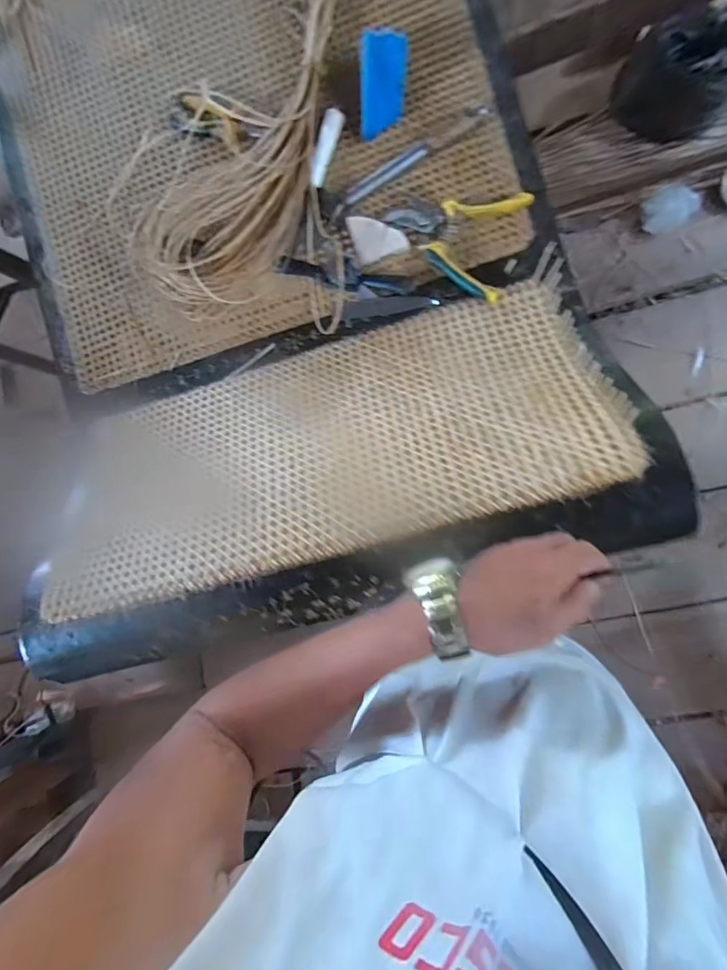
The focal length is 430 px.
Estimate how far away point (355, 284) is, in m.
0.56
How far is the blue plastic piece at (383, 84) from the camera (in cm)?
56.0
